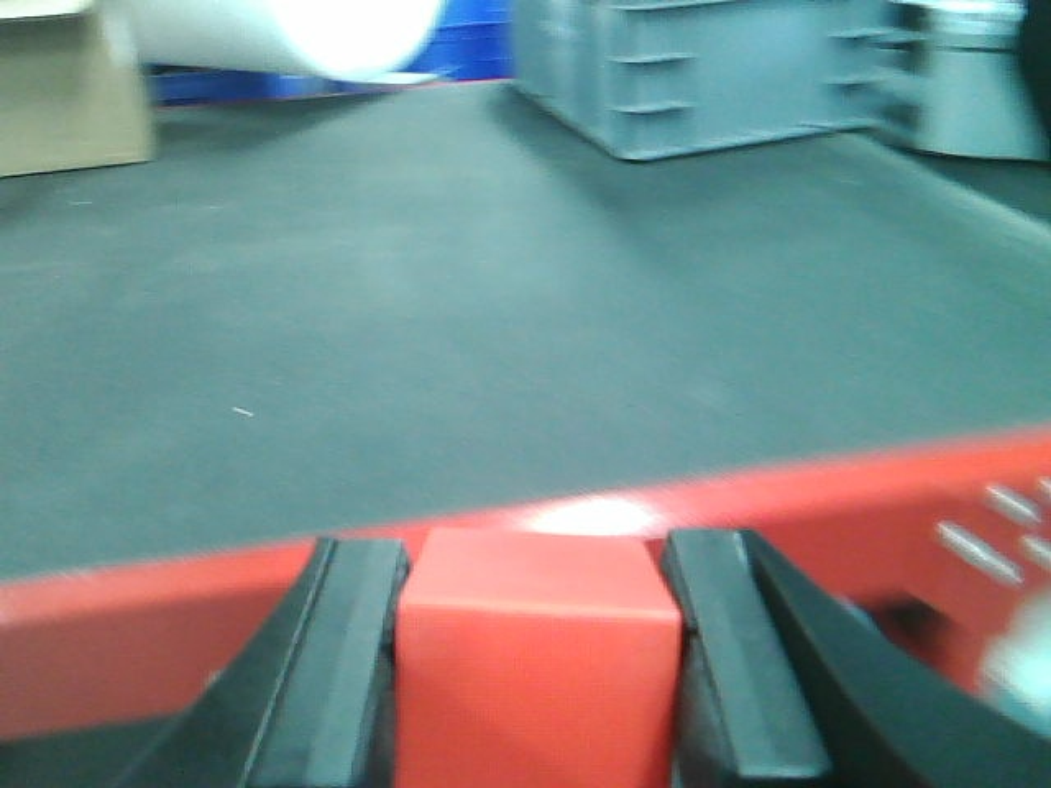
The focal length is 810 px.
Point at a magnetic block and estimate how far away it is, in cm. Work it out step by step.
Location: (539, 696)
Edge pixels: (396, 658), (678, 661)
Apparent span = √((678 − 396)² + (661 − 658)²) = 282 px
Actual span ≈ 3.2 cm
Distance = focal length × actual span / apparent span = 810 × 3.2 / 282 = 9.2 cm
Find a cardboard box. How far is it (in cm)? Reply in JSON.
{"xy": [68, 107], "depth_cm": 119.7}
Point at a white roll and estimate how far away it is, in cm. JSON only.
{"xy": [294, 25], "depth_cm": 134.5}
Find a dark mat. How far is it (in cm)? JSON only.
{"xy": [491, 294], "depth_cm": 81.9}
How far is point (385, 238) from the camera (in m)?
0.95
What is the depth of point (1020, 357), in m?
0.68
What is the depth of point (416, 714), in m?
0.10
